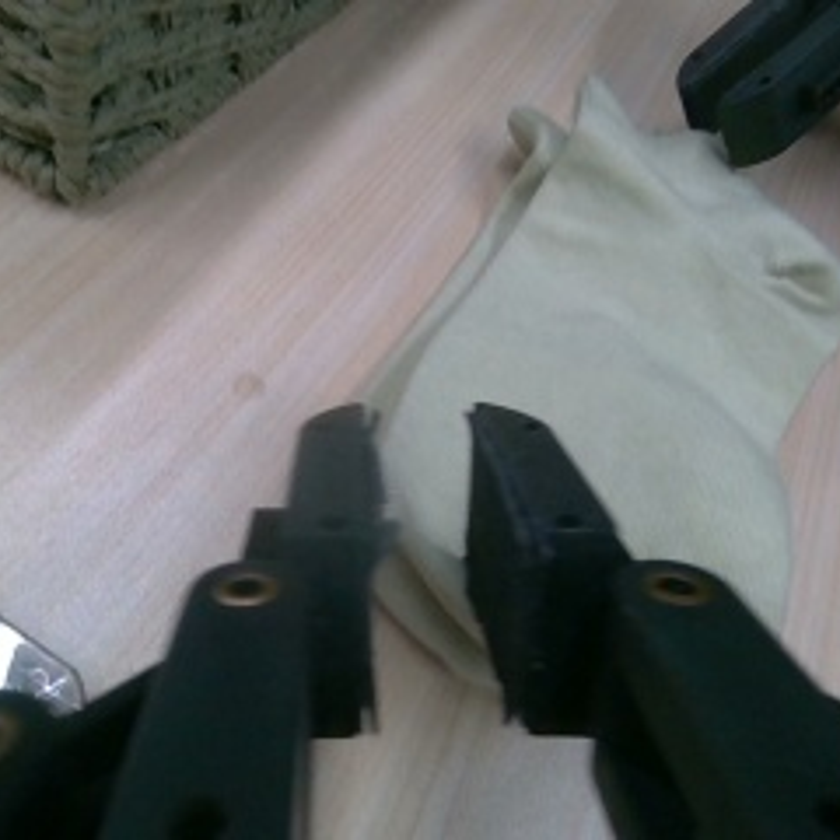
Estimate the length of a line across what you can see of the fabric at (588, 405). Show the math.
True size ≈ 8.2 cm
Edges: (422, 323), (785, 504)
Size in the image = sqrt((785 - 422)^2 + (504 - 323)^2) = 406 px
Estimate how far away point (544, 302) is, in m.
0.17
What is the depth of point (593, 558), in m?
0.07
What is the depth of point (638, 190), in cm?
19.1
